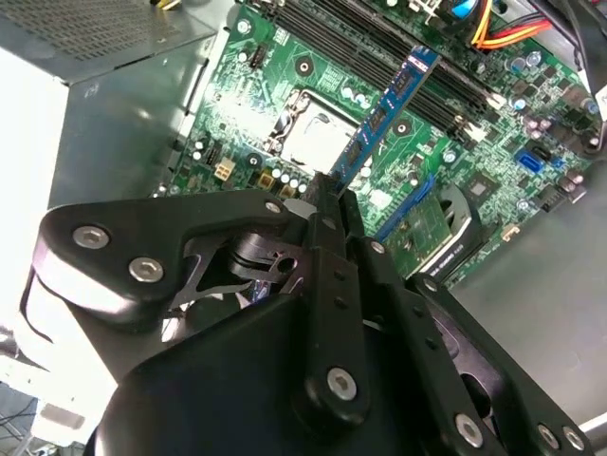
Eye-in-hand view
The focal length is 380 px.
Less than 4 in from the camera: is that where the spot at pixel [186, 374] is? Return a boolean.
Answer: True
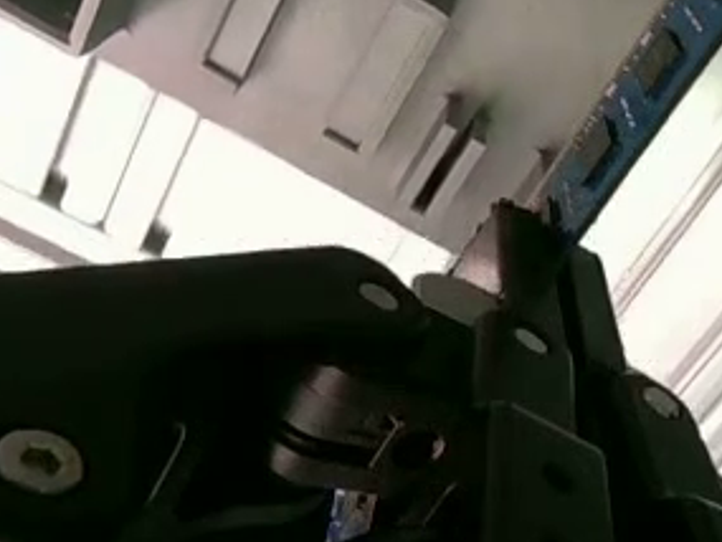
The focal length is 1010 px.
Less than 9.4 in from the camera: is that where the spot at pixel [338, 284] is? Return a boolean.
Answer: True
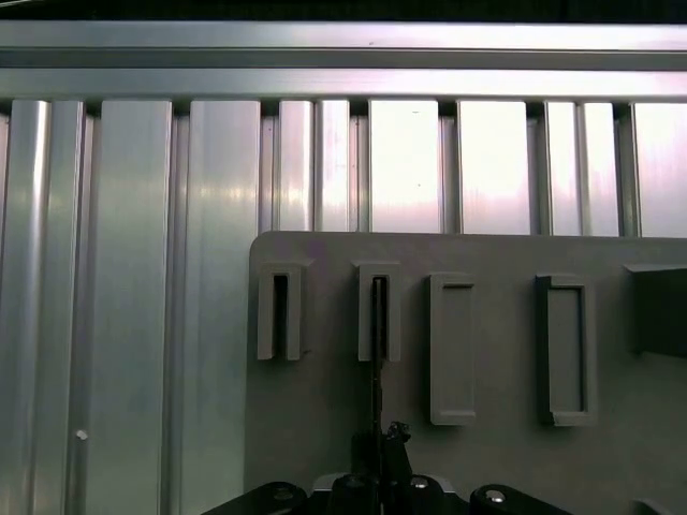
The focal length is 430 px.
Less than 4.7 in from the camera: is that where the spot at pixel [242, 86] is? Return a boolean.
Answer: False
